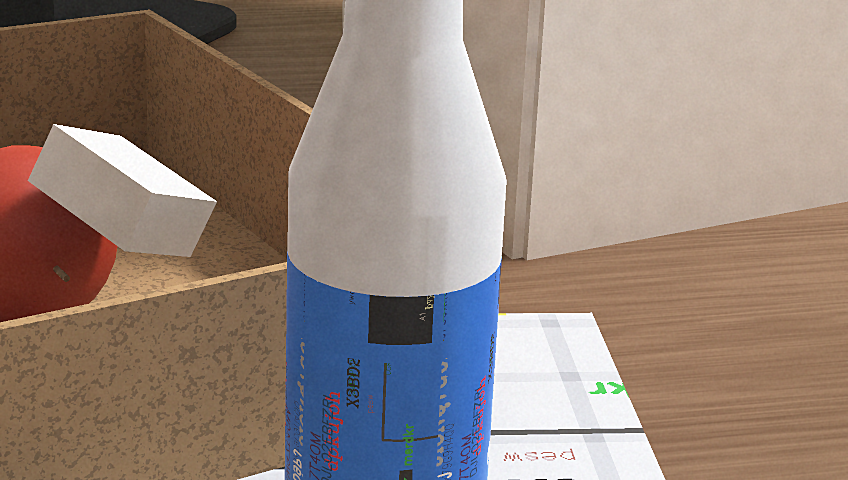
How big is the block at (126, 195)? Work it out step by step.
Physical size ≈ 6.5 cm
Opposite edges: (46, 141), (196, 243)
Apparent size = √((196 − 46)² + (243 − 141)²) = 181 px
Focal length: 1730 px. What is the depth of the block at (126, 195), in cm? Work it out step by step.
Distance = focal length × physical size / apparent size = 1730 × 6.5 / 181 = 62.1 cm
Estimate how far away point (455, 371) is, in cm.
47.3
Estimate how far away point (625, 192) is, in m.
0.78
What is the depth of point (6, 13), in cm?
100.6
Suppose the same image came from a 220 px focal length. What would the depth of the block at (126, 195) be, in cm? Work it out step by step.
Distance = focal length × physical size / apparent size = 220 × 6.5 / 181 = 7.9 cm
